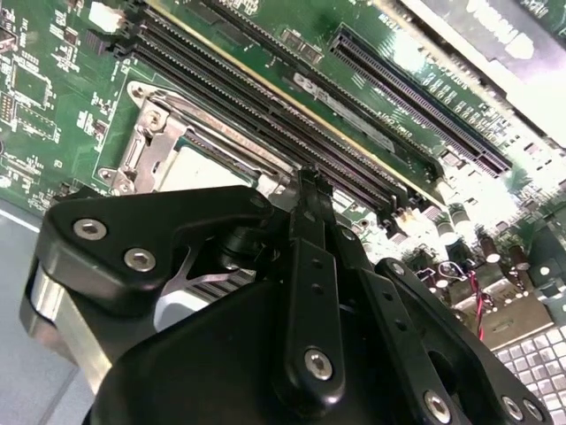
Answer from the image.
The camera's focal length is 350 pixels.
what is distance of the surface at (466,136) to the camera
roughly 13.6 cm

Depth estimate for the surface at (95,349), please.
roughly 6.5 cm

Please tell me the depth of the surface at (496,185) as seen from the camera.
roughly 15.9 cm

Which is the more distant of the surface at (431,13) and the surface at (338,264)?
the surface at (338,264)

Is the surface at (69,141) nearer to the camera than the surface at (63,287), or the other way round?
the surface at (63,287)

